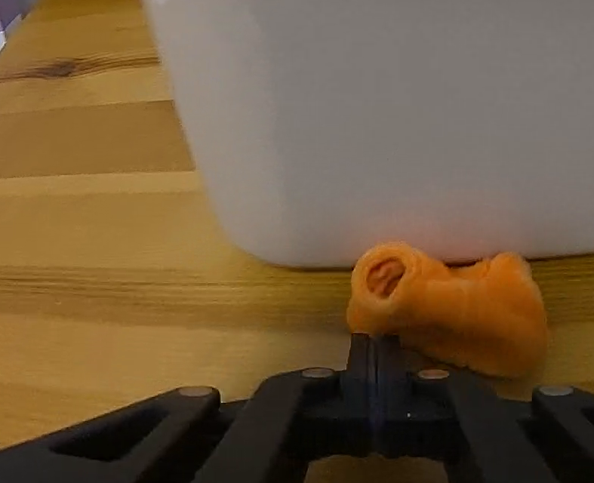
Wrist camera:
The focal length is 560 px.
Question: Would the spot at [353, 135] be more than 0.06 m from the camera in this shot?
A: No
B: Yes
Answer: B

Question: How far is the spot at [170, 168] from me, looking through this camera?
A: 0.115 m
B: 0.943 m
C: 0.468 m
D: 0.232 m
Answer: D

Question: What's the camera's distance to the spot at [140, 294]?
A: 0.195 m
B: 0.332 m
Answer: A

Question: the depth at the spot at [283, 155]?
A: 0.076 m
B: 0.139 m
Answer: B

